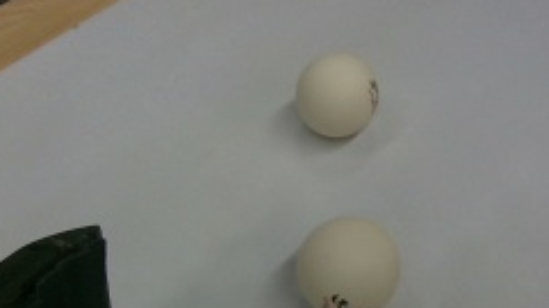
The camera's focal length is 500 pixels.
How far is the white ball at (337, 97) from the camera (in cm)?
23.2
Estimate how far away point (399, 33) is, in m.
0.294
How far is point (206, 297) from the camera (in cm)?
21.3
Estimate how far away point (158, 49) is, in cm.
29.8
